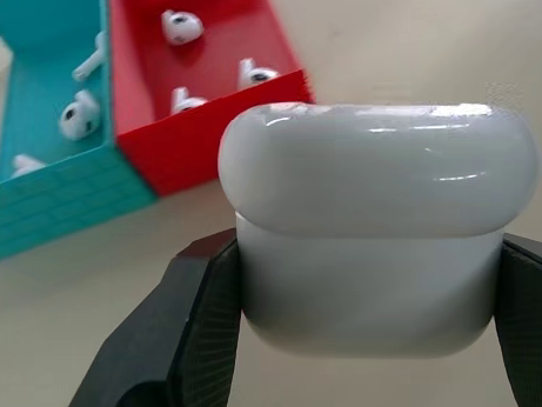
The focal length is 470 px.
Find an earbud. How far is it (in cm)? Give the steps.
Location: (80, 119)
Opposite edges: (68, 106), (93, 131)
Size in the image = √((93 - 68)² + (131 - 106)²) = 35 px
Physical size ≈ 2.2 cm
Depth = focal length × physical size / size in the image = 470 × 2.2 / 35 = 29.5 cm
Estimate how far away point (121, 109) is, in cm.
22.8
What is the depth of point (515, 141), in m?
0.078
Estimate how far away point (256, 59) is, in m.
0.294
